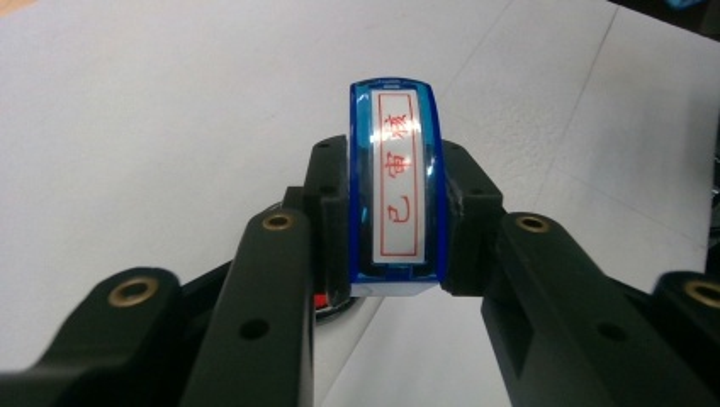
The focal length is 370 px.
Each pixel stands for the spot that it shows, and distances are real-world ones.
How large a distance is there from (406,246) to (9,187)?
0.768 ft

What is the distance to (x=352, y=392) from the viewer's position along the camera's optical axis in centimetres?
17.1

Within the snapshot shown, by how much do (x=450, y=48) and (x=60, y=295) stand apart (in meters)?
0.311

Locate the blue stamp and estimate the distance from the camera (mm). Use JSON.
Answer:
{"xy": [393, 182], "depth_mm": 90}

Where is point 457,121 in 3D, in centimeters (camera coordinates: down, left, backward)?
(-6.0, -7.1, -26.6)

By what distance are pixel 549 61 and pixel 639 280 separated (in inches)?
7.58

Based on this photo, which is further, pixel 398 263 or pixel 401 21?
pixel 401 21

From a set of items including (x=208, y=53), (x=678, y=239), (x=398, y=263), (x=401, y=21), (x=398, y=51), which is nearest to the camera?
(x=398, y=263)

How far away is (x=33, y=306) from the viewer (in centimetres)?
17.4

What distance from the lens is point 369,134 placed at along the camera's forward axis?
0.093 metres

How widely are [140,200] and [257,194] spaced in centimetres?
6.5

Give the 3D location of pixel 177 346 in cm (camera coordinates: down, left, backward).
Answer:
(2.4, 3.0, -6.0)

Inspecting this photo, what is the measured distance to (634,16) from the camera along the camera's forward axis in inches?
14.24

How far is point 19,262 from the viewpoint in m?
0.183

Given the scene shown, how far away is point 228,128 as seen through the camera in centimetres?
24.0

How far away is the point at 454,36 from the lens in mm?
316

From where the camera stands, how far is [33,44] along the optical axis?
25.6 centimetres

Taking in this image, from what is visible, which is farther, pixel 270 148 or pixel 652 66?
pixel 652 66
